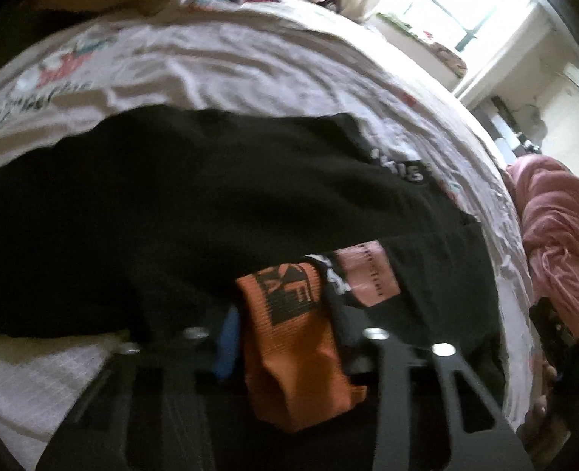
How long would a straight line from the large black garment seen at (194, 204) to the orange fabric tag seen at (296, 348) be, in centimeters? approx. 9.3 centimeters
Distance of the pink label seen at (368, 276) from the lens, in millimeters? approx. 154 millimeters
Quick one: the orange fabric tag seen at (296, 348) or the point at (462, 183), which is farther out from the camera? the point at (462, 183)
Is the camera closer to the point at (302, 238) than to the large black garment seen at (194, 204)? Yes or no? no
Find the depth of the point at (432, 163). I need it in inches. approx. 12.1 inches
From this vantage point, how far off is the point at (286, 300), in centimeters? approx. 9.8 centimeters
